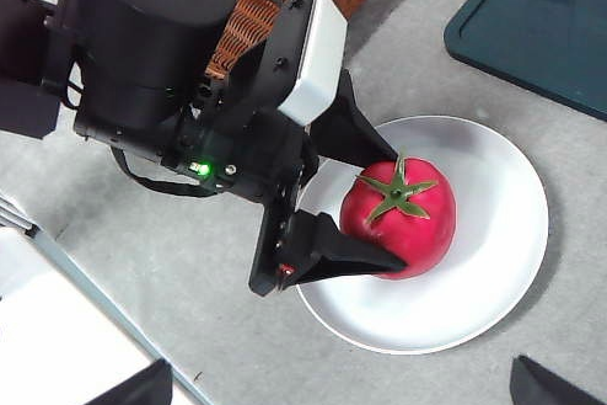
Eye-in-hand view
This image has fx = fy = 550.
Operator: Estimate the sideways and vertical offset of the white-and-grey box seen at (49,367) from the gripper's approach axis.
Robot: 9.7 in left / 7.7 in down
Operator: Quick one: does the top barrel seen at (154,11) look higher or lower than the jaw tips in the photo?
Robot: higher
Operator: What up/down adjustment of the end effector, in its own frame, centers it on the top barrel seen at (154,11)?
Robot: 3.0 in up
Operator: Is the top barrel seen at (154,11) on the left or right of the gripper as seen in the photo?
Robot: left
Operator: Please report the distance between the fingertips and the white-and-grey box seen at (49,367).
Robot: 17.0 in
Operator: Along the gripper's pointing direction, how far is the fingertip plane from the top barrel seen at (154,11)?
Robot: 4.9 in
